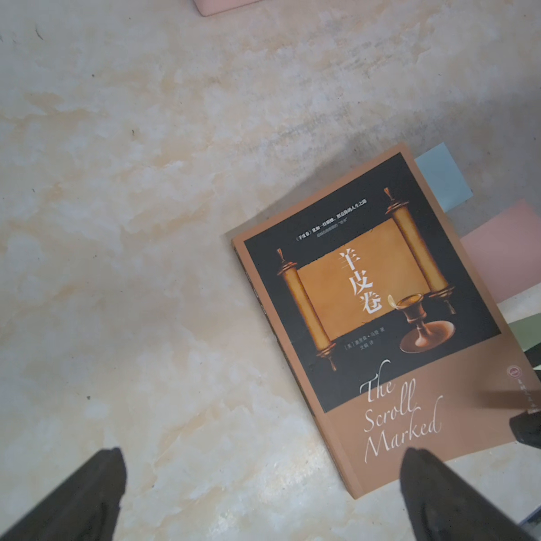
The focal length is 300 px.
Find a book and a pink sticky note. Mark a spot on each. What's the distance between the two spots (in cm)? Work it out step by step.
Book: pixel (413, 370), depth ~ 21.1 cm
Pink sticky note: pixel (518, 265), depth ~ 21.1 cm
Gap across the image ~ 10.1 cm
Depth gap = 21.1 - 21.1 = 0.0 cm
Distance = sqrt(gap across the image**2 + depth gap**2) = sqrt(10.1**2 + 0.0**2) = 10.1 cm
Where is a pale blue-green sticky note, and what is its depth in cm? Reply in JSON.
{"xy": [443, 188], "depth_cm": 26.2}
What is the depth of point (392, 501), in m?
0.233
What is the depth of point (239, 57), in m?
0.268
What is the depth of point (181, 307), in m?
0.232
